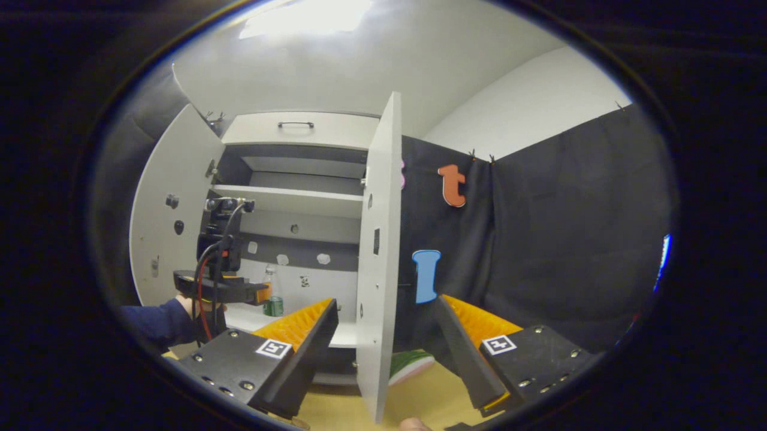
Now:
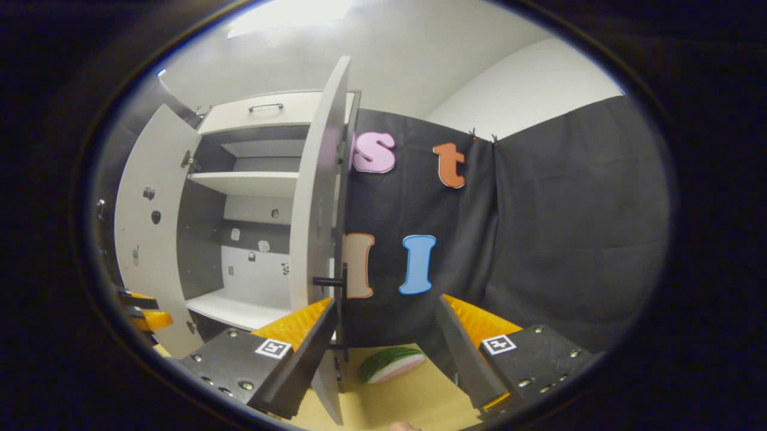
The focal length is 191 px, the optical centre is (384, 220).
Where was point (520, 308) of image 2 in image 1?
[517, 313]
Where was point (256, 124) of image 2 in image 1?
[286, 141]
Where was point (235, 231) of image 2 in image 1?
[252, 244]
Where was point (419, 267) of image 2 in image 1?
[426, 279]
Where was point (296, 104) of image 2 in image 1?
[325, 125]
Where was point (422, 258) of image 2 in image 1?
[429, 271]
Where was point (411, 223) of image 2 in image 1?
[419, 239]
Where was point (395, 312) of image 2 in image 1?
[404, 320]
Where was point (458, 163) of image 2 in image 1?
[459, 183]
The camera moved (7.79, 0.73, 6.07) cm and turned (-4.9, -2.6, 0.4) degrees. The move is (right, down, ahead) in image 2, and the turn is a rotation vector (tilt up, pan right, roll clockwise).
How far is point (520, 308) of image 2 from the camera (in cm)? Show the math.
Match in image 1: (517, 313)
Lens distortion: too large to triangulate
Depth by eye ~ 52.8 cm
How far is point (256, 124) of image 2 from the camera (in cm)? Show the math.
Match in image 1: (286, 141)
Lens distortion: too large to triangulate
Depth by eye ~ 31.9 cm
